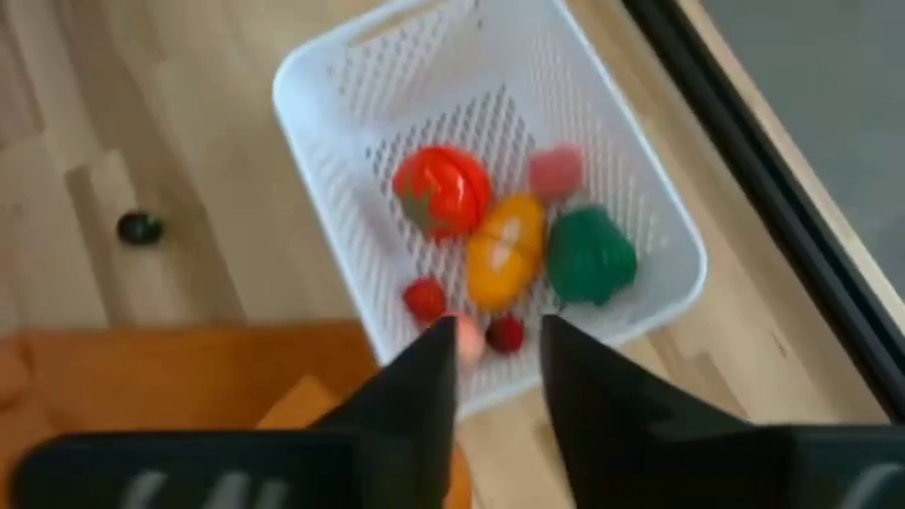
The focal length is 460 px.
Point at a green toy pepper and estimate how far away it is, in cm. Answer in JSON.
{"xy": [591, 259], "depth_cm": 24.2}
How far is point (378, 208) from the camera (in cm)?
29.9
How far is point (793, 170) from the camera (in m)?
0.282
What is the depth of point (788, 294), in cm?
26.9
